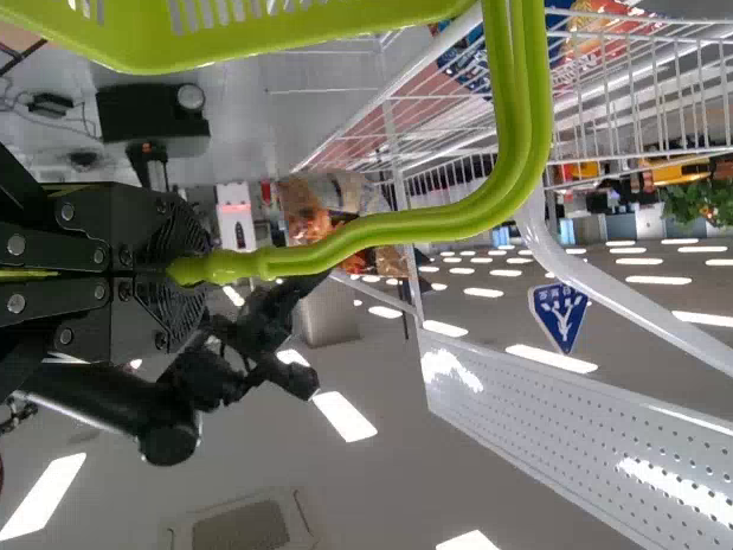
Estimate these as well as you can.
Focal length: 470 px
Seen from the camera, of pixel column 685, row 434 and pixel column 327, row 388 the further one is pixel column 327, row 388.
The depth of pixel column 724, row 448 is 43.1 cm.
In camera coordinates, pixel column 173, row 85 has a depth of 274.9 cm.
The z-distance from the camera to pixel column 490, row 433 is 80.5 cm.
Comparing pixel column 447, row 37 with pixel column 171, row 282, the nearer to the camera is pixel column 171, row 282.
